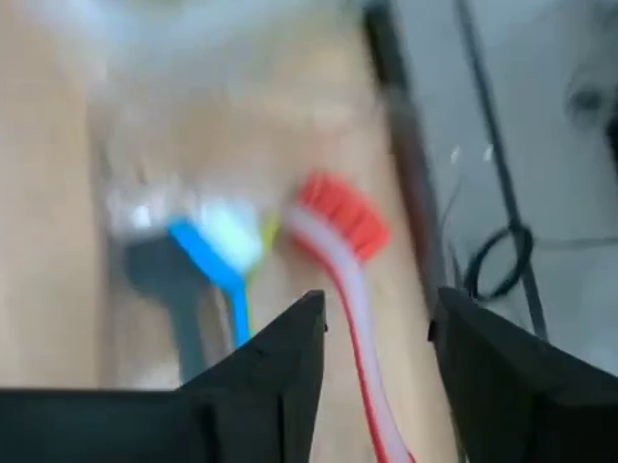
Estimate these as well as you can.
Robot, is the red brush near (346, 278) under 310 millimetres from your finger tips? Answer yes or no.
Yes.
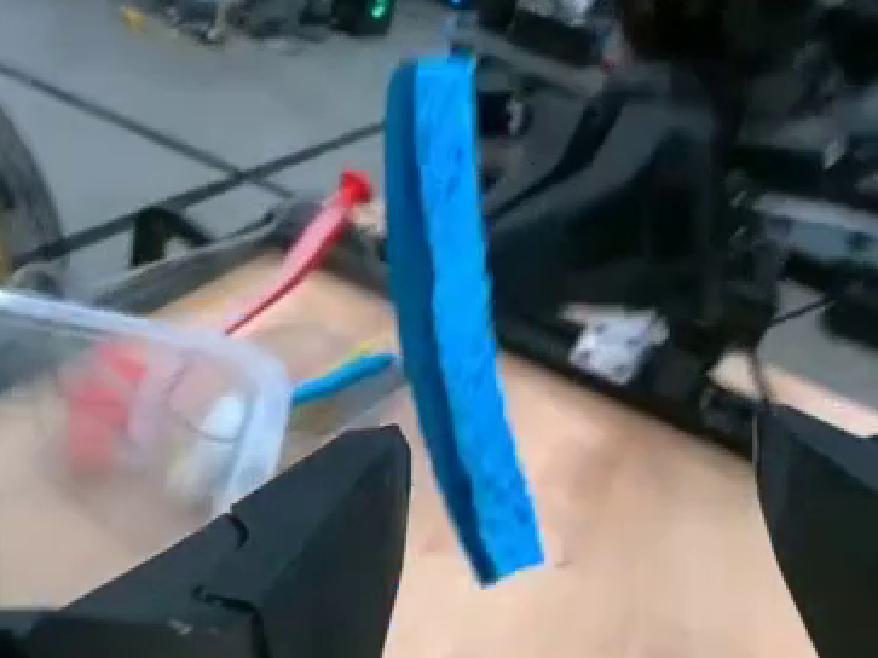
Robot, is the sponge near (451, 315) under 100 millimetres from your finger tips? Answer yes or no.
Yes.
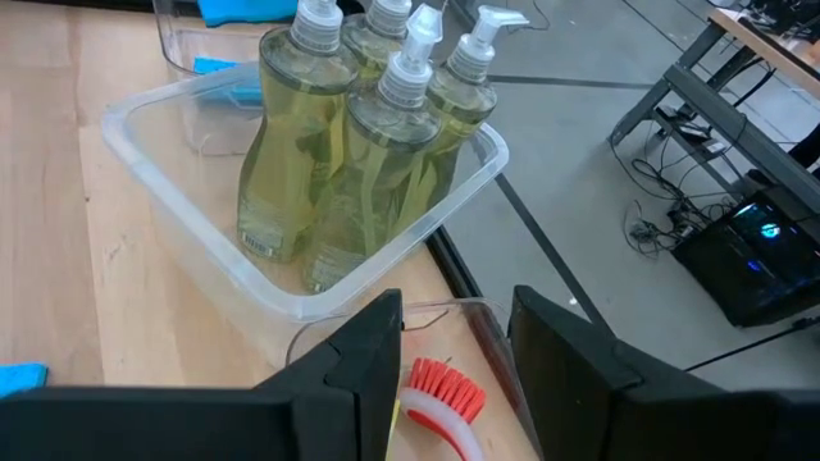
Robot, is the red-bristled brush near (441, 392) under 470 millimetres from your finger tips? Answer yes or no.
Yes.
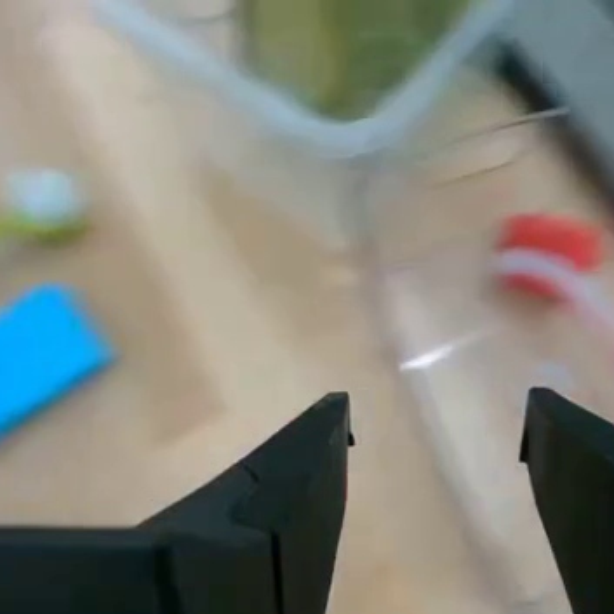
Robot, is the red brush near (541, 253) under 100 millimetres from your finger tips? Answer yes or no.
No.
